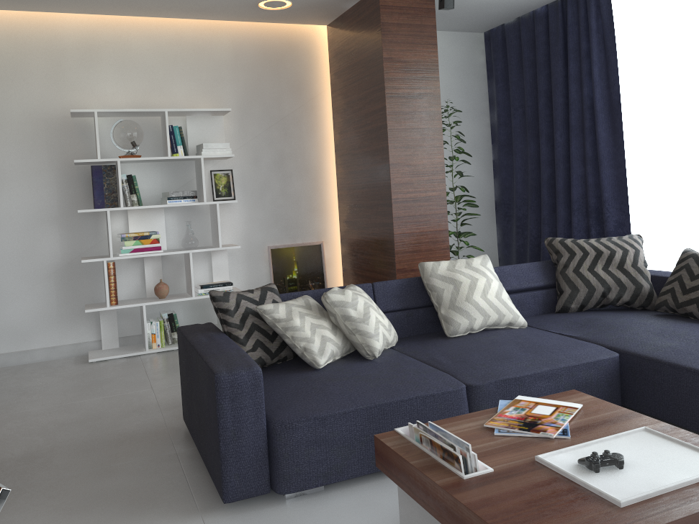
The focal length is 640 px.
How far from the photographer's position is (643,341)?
9.85ft

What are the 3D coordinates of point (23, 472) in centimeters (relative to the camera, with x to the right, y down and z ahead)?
(-139, 89, 280)

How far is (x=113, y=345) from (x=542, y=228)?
11.9 feet

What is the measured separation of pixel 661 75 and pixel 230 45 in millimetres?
3293

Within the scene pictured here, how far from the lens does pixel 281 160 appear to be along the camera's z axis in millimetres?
5384

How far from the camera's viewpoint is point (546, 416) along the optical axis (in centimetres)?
206

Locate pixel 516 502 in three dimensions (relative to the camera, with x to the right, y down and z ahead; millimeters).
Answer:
(398, 569, 1566)

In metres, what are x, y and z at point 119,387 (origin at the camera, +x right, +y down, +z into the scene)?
(-1.41, 0.77, 3.99)

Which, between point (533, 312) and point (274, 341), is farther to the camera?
point (533, 312)

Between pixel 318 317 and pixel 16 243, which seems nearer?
pixel 318 317

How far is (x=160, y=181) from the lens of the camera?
5.02 metres

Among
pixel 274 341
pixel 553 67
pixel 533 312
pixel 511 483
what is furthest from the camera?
pixel 553 67

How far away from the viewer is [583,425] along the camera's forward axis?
201cm

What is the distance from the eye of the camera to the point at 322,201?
5.56 metres

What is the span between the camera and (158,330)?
15.9 ft

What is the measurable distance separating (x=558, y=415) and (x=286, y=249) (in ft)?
12.0

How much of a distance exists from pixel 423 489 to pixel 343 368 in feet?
3.72

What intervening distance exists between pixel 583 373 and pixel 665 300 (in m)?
0.98

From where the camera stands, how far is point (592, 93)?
4.84 m

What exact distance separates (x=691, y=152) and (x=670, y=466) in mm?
3120

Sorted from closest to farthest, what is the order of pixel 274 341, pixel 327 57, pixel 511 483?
pixel 511 483, pixel 274 341, pixel 327 57

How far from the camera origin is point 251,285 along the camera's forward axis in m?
5.37
